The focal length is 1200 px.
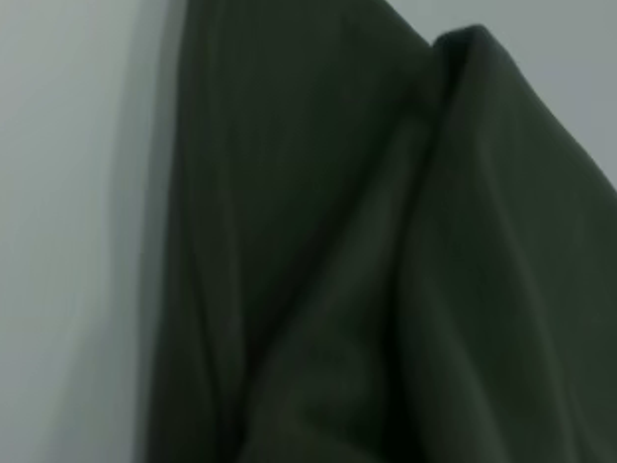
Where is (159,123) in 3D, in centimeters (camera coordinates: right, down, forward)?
(-3.0, -2.2, 23.9)

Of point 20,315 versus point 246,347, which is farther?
point 246,347

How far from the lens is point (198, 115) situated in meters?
0.25

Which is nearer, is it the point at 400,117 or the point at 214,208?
the point at 214,208

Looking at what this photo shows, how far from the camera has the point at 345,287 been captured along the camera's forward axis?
0.24 m

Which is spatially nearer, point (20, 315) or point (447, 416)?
point (20, 315)

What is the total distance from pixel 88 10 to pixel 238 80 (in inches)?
1.60

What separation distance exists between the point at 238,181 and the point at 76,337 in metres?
0.06

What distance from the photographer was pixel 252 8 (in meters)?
0.28

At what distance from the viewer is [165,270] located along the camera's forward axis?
224 mm

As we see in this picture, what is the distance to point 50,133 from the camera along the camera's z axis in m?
0.21

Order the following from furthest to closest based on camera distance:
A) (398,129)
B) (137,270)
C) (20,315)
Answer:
1. (398,129)
2. (137,270)
3. (20,315)

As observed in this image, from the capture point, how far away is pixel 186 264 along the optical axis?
0.749 feet

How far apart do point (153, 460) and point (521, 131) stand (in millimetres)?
150

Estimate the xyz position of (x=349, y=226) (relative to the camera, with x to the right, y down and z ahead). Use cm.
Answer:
(0.9, -0.1, 26.1)

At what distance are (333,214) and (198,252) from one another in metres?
0.04

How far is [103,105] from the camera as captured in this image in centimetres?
22.8

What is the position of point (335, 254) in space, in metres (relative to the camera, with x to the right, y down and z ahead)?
(0.006, 0.005, 0.251)

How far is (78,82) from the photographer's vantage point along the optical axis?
0.736ft

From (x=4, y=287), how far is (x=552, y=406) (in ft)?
0.38

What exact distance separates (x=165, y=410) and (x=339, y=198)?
3.11 inches

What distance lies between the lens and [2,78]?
8.19 inches

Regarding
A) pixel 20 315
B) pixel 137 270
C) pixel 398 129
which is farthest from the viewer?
pixel 398 129
